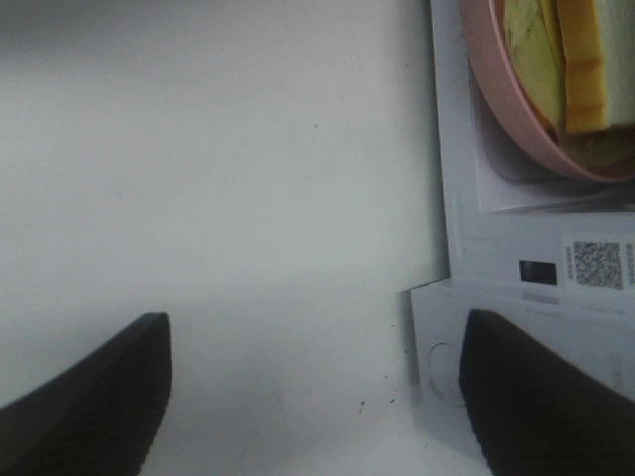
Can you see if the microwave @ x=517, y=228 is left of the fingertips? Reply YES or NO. NO
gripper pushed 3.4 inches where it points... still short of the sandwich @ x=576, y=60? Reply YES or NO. YES
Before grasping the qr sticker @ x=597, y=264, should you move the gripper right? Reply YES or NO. YES
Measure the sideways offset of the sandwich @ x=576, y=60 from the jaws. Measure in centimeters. right 14.3 centimeters
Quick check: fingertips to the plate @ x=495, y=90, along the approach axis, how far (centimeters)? 16.4 centimeters
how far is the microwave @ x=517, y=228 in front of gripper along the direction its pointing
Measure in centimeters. 12.4 centimeters
